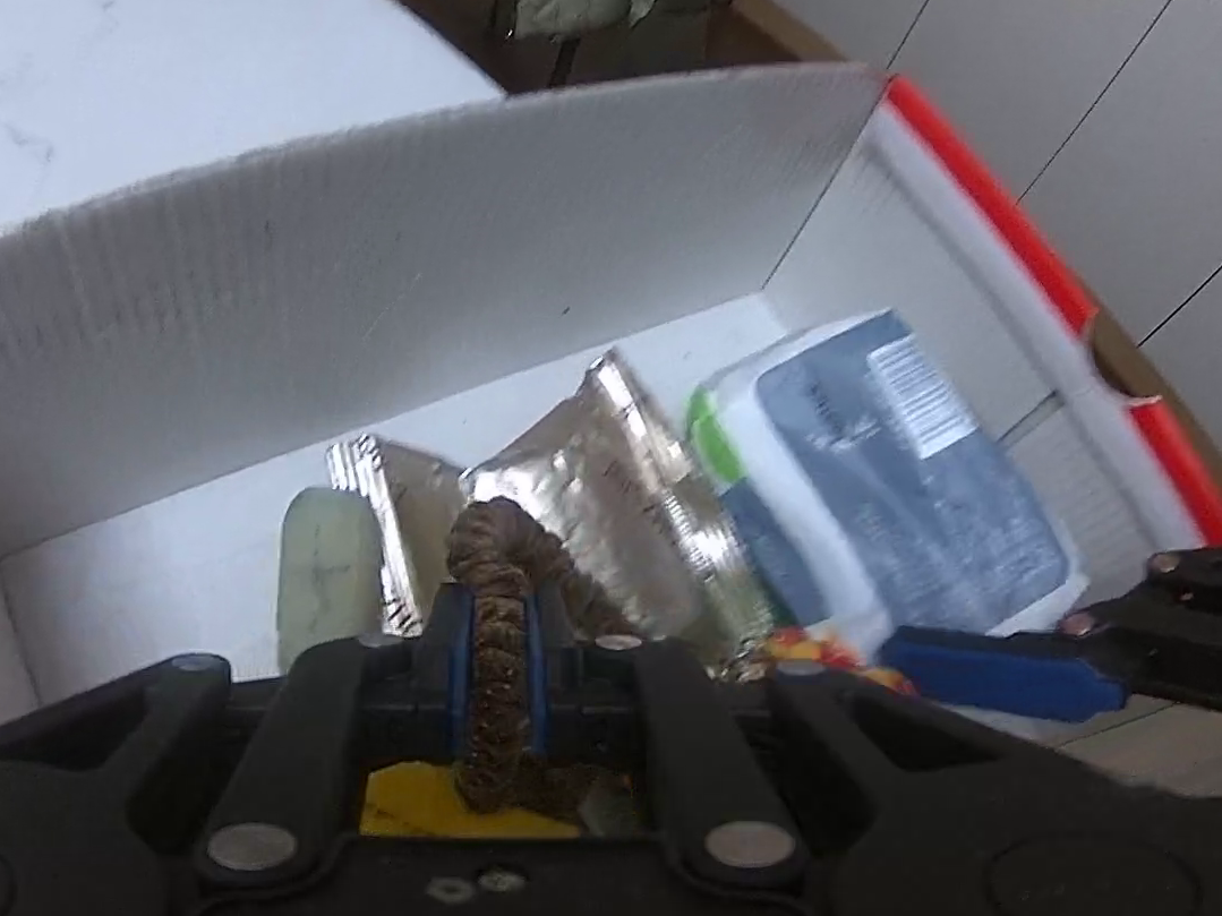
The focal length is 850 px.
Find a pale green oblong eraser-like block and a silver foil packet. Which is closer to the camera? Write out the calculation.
Pale green oblong eraser-like block: pixel (330, 592), depth ~ 19.5 cm
Silver foil packet: pixel (607, 474), depth ~ 21.6 cm
Comparison: 19.5 < 21.6
Closer to the camera: pale green oblong eraser-like block
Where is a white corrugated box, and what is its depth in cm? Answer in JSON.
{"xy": [59, 428], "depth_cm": 17.4}
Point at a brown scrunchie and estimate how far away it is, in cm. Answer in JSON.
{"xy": [500, 551], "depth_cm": 16.7}
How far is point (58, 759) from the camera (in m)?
0.073
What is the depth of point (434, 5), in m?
1.637
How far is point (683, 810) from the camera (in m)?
0.065
